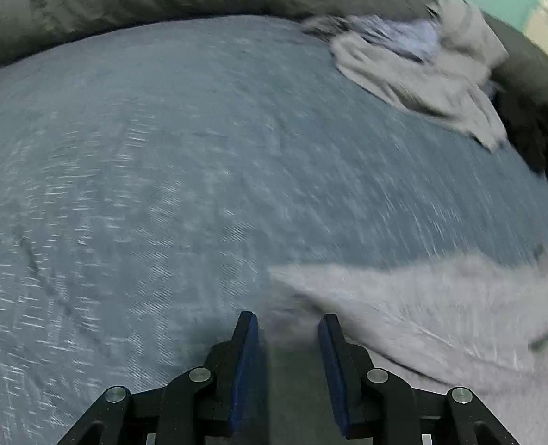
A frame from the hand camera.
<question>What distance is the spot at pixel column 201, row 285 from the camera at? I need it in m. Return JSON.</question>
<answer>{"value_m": 0.16}</answer>
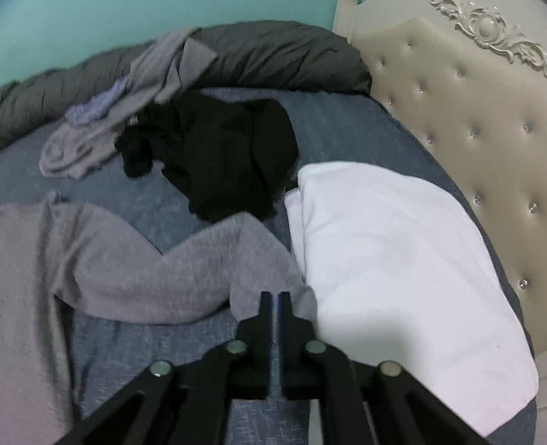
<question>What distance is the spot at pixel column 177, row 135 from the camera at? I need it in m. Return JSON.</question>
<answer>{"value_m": 0.40}</answer>
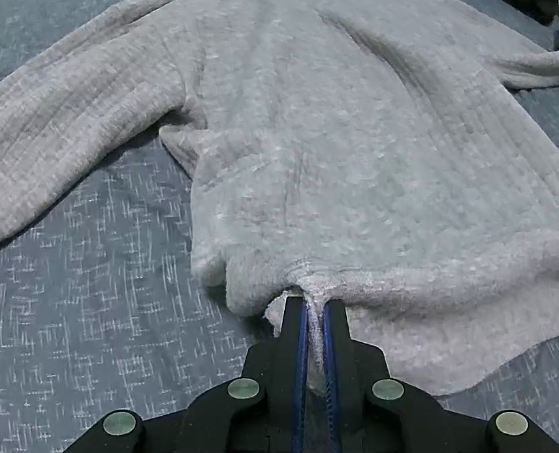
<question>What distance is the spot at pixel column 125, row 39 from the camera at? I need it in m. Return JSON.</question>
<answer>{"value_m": 0.34}</answer>
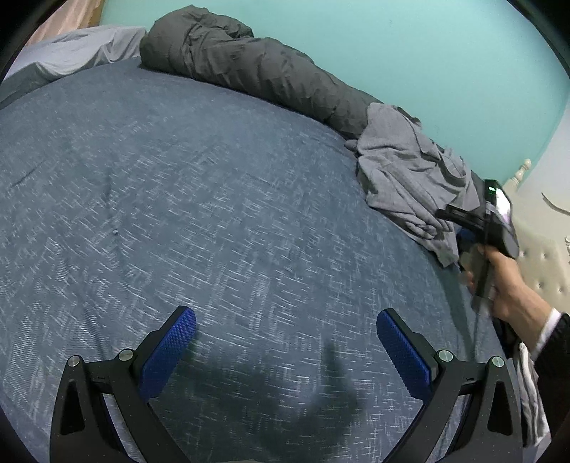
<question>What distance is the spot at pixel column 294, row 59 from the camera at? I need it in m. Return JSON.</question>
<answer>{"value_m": 0.44}</answer>
